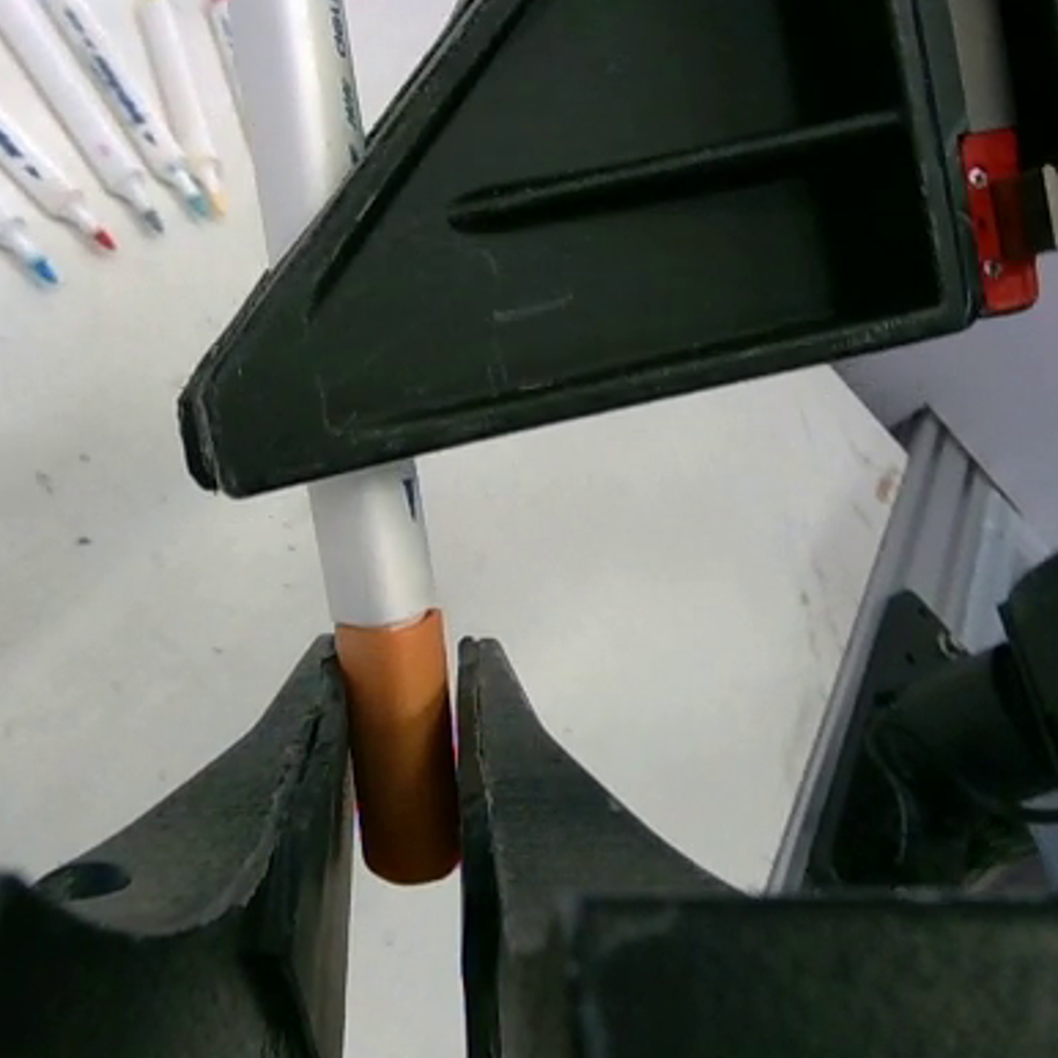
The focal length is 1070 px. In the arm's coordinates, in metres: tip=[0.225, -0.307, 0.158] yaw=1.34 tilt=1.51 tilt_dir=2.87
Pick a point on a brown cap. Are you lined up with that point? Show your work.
Brown cap: at (398, 678)
Going straight down, the gripper lands at: (87, 921)
Offset right in the picture ≈ -0.015 m (measured in the arm's xy plane; from this camera angle, the point appears right of the landing spot)
Offset up in the picture ≈ -0.015 m (measured in the arm's xy plane; from this camera angle, the point appears above the landing spot)
Picture right, in the arm's axes = (cos(yaw), sin(yaw)) = (cos(1.34), sin(1.34)) = (0.229, 0.973)
Picture up, in the arm's axes = (-sin(yaw), cos(yaw)) = (-0.973, 0.229)
Move = offset right · picture right + offset up · picture up = -0.015 · (0.229, 0.973) + (-0.015) · (-0.973, 0.229) = (0.011, -0.018) m
Goal = tip + move = (0.225, -0.307) + (0.011, -0.018) = (0.236, -0.325) m
Length of the move = √(0.011² + (-0.018)²) = 0.021 m
Lined up (within 0.02 m)? 0.021 ≥ 0.02, so no
